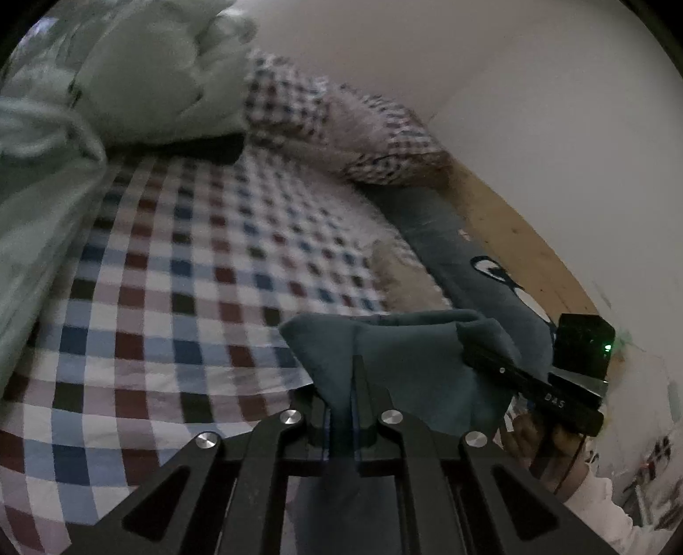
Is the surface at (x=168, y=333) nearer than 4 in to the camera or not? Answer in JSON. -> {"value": false}
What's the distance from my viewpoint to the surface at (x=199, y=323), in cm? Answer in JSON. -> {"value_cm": 20.9}
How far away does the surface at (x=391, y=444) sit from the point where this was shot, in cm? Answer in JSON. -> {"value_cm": 6.9}
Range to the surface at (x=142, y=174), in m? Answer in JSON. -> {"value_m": 0.280}
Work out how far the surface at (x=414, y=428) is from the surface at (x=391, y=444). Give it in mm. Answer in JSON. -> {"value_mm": 8}
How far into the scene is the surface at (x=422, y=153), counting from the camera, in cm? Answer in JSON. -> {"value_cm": 89.1}
